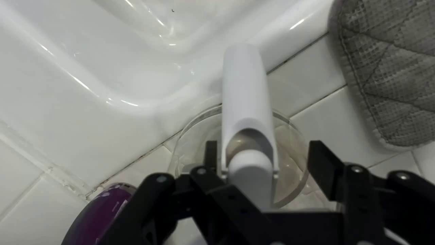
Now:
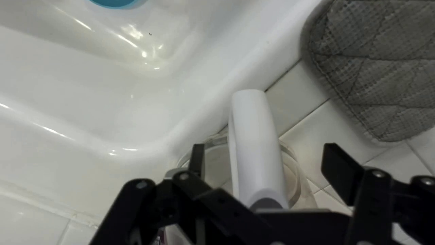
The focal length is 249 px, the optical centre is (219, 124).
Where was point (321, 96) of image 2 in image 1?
[339, 80]
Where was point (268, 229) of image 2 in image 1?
on the gripper
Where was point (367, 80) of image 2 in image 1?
[387, 69]
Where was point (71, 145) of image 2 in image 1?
[71, 81]
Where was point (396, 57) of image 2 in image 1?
[419, 49]
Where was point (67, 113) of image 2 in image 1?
[76, 50]
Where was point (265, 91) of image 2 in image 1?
[284, 62]
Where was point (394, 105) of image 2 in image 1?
[408, 103]
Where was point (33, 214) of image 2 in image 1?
[6, 155]
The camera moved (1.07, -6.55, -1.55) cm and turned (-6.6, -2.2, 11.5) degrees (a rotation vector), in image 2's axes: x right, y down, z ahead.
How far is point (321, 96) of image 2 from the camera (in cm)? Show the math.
In image 1: (339, 80)
Lens distortion: small
Without the rotation = (339, 80) rotated by (6.6, 2.2, -11.5) degrees = (340, 23)
Disparity in y = 23 - 96 = -73 px
Pixels from centre = 23 - 124 = -101 px
Depth = (focal length * move down - pixels from centre * move ahead) / disparity = (249 * (-6.55) - (-101) * (-1.55)) / (-73) = (-1630.95 - 156.55) / (-73) = -1787.5 / (-73) = 24.5 cm
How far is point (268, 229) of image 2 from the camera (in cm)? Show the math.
In image 1: it moves with the camera, so can't triangulate
Estimated depth ~ 7.6 cm
